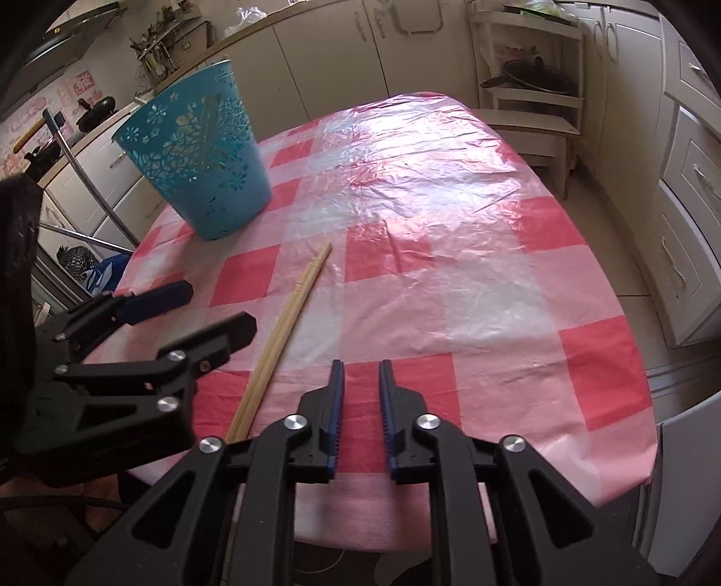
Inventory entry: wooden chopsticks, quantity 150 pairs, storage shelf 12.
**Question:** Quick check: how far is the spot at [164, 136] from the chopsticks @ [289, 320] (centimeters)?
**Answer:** 17.8

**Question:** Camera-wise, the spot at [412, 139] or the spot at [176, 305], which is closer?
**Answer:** spot at [176, 305]

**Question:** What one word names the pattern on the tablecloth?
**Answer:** Checkered

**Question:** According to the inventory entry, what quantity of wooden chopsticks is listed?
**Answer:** The entry lists 150 pairs of wooden chopsticks.

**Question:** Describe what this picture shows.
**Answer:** Black robotic grippers are at a table in a kitchen, where a pair of wooden sticks and a blue container sit on the covered tabletop.

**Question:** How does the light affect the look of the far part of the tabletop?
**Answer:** It reflects off the shiny covering there as bright, whitish glare.

